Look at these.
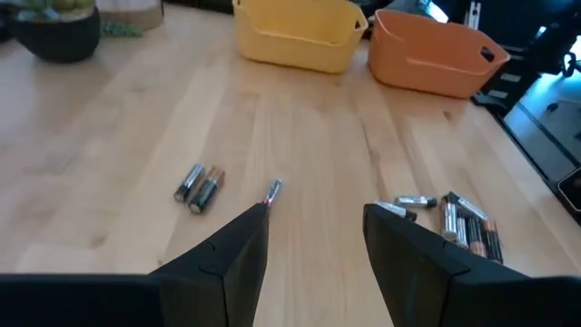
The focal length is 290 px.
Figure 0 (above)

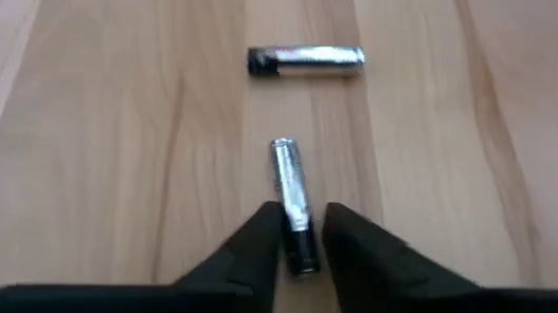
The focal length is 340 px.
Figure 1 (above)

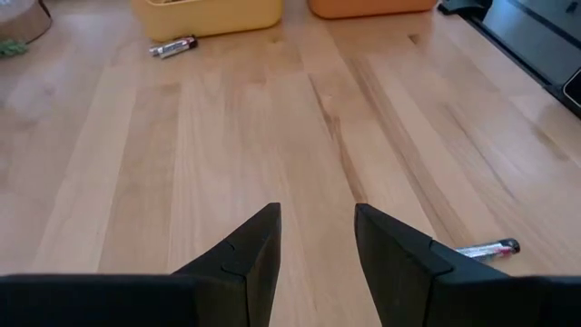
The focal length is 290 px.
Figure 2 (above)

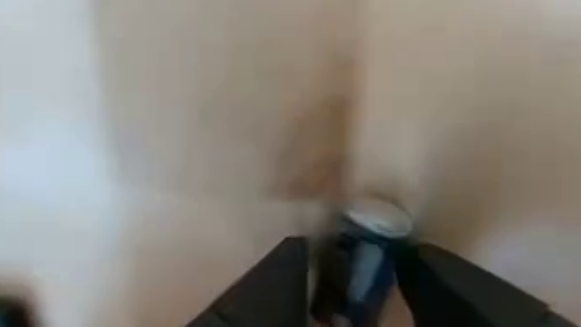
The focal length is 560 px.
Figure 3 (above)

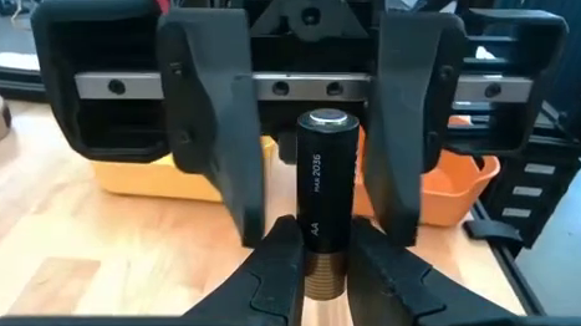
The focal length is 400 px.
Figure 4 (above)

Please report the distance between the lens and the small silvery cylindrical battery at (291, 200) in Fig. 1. 9.5 centimeters
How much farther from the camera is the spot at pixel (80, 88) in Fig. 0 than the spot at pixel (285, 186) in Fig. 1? 25.6 centimeters
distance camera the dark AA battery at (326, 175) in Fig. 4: 9.4 centimeters
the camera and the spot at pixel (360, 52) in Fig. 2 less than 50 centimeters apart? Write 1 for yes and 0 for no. 1
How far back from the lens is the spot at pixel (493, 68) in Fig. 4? 16.0 centimeters
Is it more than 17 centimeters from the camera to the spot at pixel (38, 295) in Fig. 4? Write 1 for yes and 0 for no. 1
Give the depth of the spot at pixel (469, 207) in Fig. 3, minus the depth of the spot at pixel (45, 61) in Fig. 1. -3.0 centimeters
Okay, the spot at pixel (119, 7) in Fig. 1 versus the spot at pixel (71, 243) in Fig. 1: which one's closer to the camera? the spot at pixel (71, 243) in Fig. 1
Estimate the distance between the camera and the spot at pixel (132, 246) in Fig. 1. 9.4 centimeters
